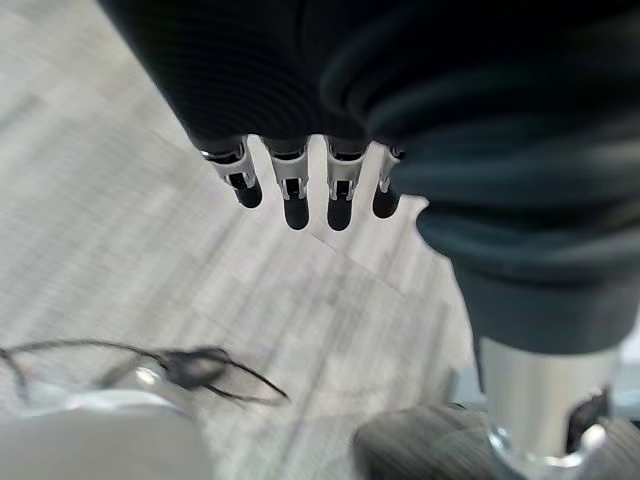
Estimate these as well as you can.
Operator: Depth check: which is nearer the camera, pixel (94,170) or pixel (33,316)?
Robot: Looks like pixel (33,316).
Operator: pixel (28,74) vs pixel (201,146), which is further away
Robot: The more distant is pixel (28,74).
Operator: How much more distant from the viewpoint is pixel (112,206) than pixel (243,184)?
Robot: My estimate is 13.9 inches.
Operator: Please tell me the depth of pixel (44,385) as seen from the camera.
Robot: Around 16.7 inches.
